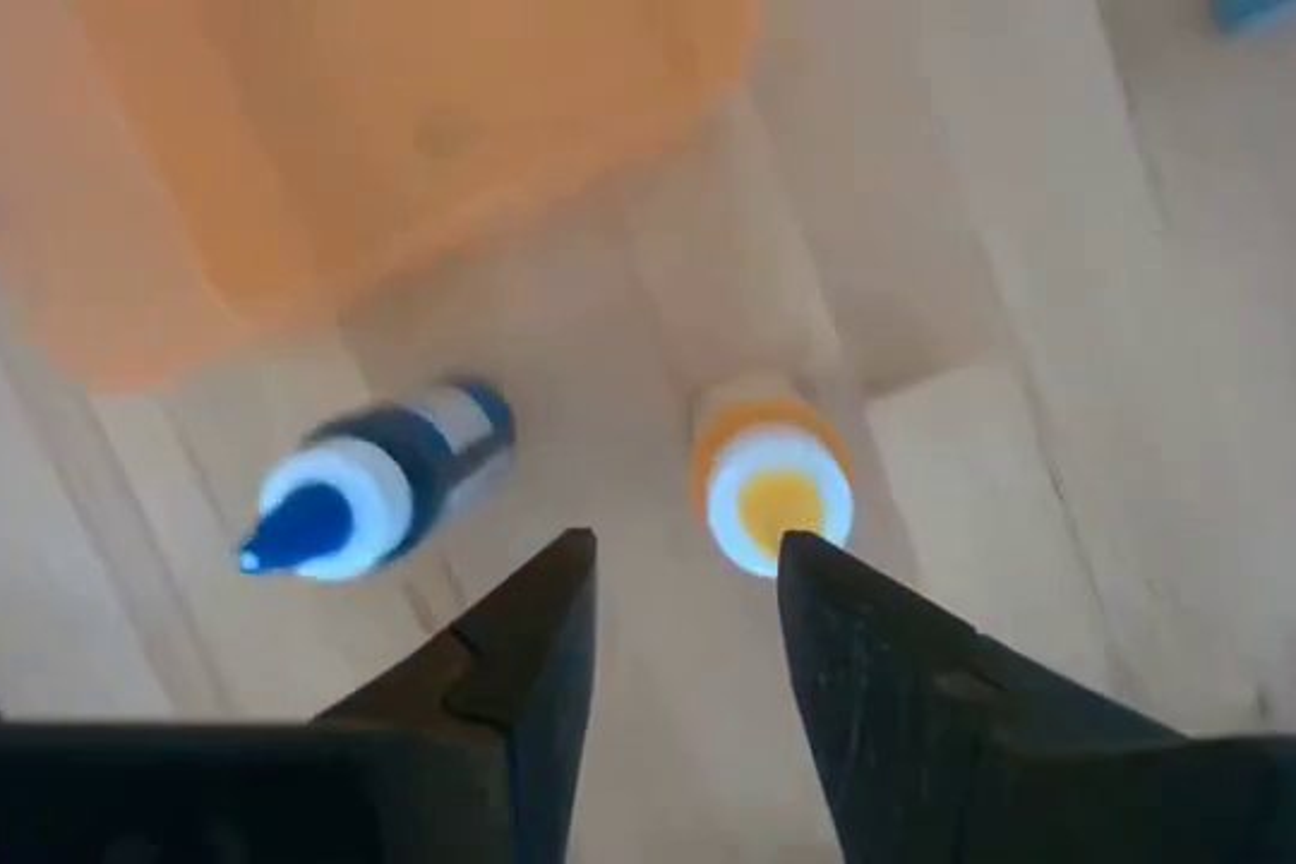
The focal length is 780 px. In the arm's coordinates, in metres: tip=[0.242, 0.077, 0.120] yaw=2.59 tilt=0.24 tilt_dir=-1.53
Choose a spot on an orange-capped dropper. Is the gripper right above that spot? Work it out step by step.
Orange-capped dropper: pixel (769, 471)
Going straight down, the gripper lands at: (709, 495)
Gap right in the picture ≈ 0.011 m
Gap up in the picture ≈ 0.005 m
Picture right, in the arm's axes = (cos(yaw), sin(yaw)) = (cos(2.59), sin(2.59)) = (-0.852, 0.524)
Picture up, in the arm's axes = (-sin(yaw), cos(yaw)) = (-0.524, -0.852)
Move = gap right × picture right + gap up × picture up = 0.011 × (-0.852, 0.524) + 0.005 × (-0.524, -0.852) = (-0.012, 0.002) m
Goal = tip + move = (0.242, 0.077) + (-0.012, 0.002) = (0.230, 0.079) m
Distance to move = √((-0.012)² + 0.002²) = 0.012 m
Lined up (within 0.02 m)? 0.012 < 0.02, so yes
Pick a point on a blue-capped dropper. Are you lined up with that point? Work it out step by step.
Blue-capped dropper: pixel (366, 488)
Going straight down, the gripper lands at: (709, 495)
Gap right in the picture ≈ -0.067 m
Gap up in the picture ≈ 0.000 m
Picture right, in the arm's axes = (cos(yaw), sin(yaw)) = (cos(2.59), sin(2.59)) = (-0.852, 0.524)
Picture up, in the arm's axes = (-sin(yaw), cos(yaw)) = (-0.524, -0.852)
Move = gap right × picture right + gap up × picture up = -0.067 × (-0.852, 0.524) + 0.000 × (-0.524, -0.852) = (0.057, -0.035) m
Goal = tip + move = (0.242, 0.077) + (0.057, -0.035) = (0.299, 0.042) m
Distance to move = √(0.057² + (-0.035)²) = 0.067 m
Lined up (within 0.02 m)? 0.067 ≥ 0.02, so no
